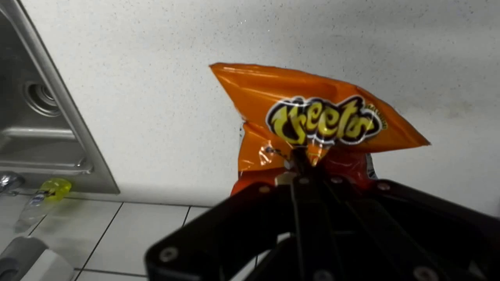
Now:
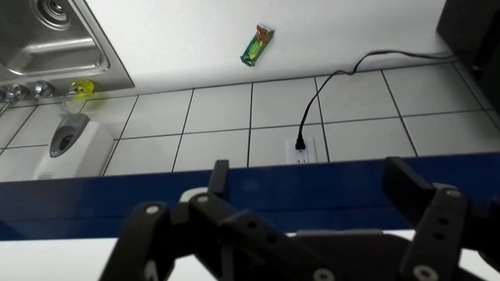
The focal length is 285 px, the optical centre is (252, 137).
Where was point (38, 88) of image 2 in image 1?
[4, 180]
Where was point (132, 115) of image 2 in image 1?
[107, 232]
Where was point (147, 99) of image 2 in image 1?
[132, 210]
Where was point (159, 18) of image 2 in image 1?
[160, 133]
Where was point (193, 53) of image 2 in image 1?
[195, 172]
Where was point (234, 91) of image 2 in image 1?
hidden
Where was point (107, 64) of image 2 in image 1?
[91, 167]
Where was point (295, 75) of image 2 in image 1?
hidden
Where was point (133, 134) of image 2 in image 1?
[100, 264]
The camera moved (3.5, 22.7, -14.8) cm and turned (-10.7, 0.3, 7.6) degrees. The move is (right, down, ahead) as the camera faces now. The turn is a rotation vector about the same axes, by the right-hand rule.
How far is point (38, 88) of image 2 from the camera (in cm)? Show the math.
Same point in image 1: (4, 180)
Lens distortion: small
Without the rotation = (4, 180) rotated by (10.7, -0.3, -7.6) degrees = (11, 159)
Disparity in y = 159 - 88 = 71 px
Pixels from centre = 159 - 137 = 22 px
Depth = (focal length · move down - pixels from centre · move ahead) / disparity = (285 · 22.7 - 22 · (-14.8)) / 71 = (6469.5 - (-325.6)) / 71 = 6795.1 / 71 = 95.7 cm
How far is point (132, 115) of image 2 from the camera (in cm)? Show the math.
Same point in image 1: (107, 232)
Lens distortion: small
Without the rotation = (107, 232) rotated by (10.7, -0.3, -7.6) degrees = (122, 193)
Disparity in y = 193 - 115 = 78 px
Pixels from centre = 193 - 137 = 56 px
Depth = (focal length · move down - pixels from centre · move ahead) / disparity = (285 · 22.7 - 56 · (-14.8)) / 78 = (6469.5 - (-828.8)) / 78 = 7298.3 / 78 = 93.6 cm
